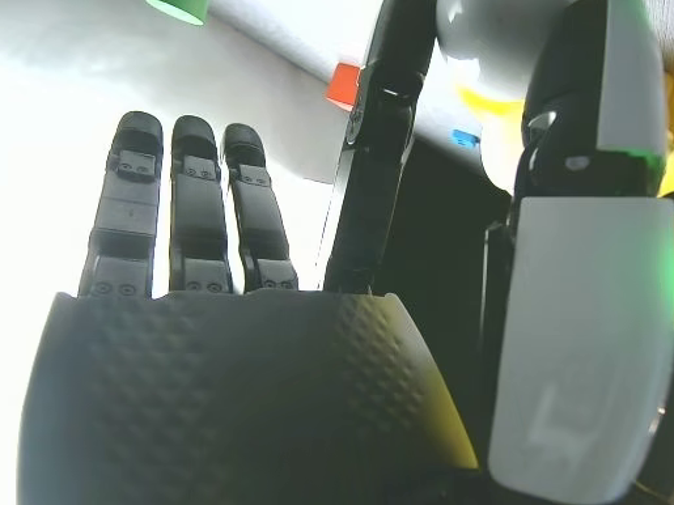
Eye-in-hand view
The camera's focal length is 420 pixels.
**Question:** Work out how far the point at (177,96) is from the camera's viewpoint. Measure in cm.
**Answer:** 31.5 cm

**Question:** What is the true 3D distance from the point at (106,38) to the point at (670,37)? Measure in cm.
**Answer:** 30.3 cm

**Question:** How far from the point at (177,96) is the point at (54,128)? Measure in cm.
**Answer:** 8.7 cm

**Question:** Of the point at (105,55) and the point at (668,35), which lies nearer to the camera?
**Answer:** the point at (668,35)

**Question:** Camera-to-point at (54,128) range? Measure in cm.
**Answer:** 26.8 cm

**Question:** What's the depth to the point at (670,37)? Measure in cm.
**Answer:** 13.5 cm

**Question:** the depth at the point at (106,38)? Measure in cm.
**Answer:** 27.1 cm

